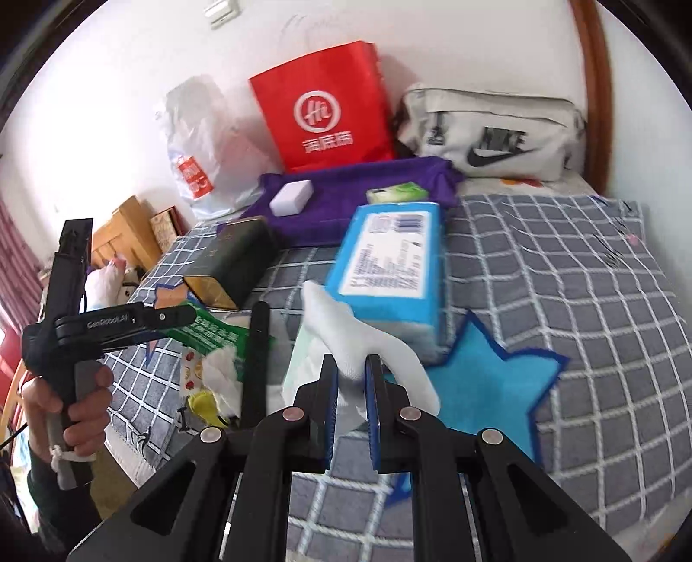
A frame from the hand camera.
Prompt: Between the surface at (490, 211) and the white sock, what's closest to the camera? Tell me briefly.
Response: The closer one is the white sock.

